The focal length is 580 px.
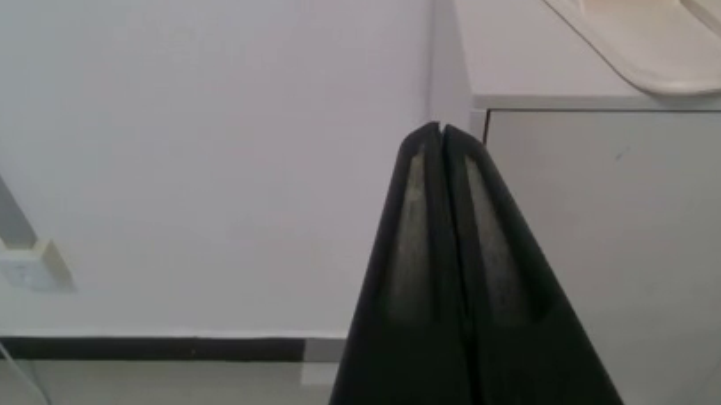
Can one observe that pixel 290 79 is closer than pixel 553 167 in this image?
No

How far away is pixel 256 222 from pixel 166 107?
0.726ft

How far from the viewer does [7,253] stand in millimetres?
889

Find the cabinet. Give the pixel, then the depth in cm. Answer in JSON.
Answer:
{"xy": [663, 251], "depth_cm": 44.0}

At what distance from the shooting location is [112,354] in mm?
1098

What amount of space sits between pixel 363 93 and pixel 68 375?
0.794 m

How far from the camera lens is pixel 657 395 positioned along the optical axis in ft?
1.984

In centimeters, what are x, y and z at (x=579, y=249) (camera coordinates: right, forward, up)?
(16.6, 43.8, -3.6)

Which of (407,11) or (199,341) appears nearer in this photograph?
(407,11)

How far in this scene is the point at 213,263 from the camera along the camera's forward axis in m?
0.935

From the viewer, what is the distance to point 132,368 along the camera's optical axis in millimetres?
1103

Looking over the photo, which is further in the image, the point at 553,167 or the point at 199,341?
the point at 199,341

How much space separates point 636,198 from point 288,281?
65.6cm

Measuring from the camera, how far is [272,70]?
691 millimetres

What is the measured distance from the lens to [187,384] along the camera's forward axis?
1083 millimetres

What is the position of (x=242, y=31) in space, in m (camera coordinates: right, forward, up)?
(-0.135, 0.657, 0.194)

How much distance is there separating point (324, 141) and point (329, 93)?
74mm

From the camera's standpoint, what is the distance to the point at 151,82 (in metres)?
0.705
